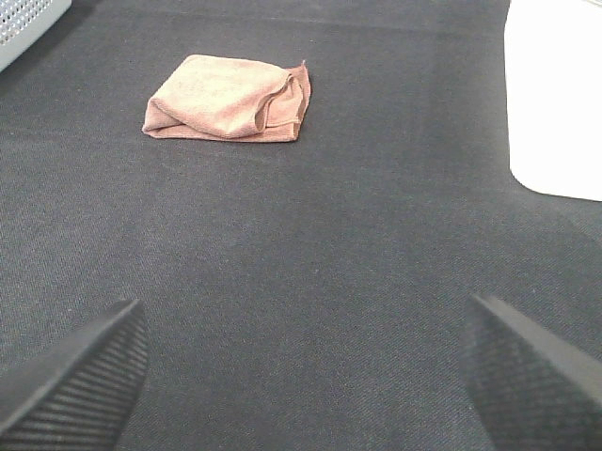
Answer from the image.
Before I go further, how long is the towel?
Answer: 179 mm.
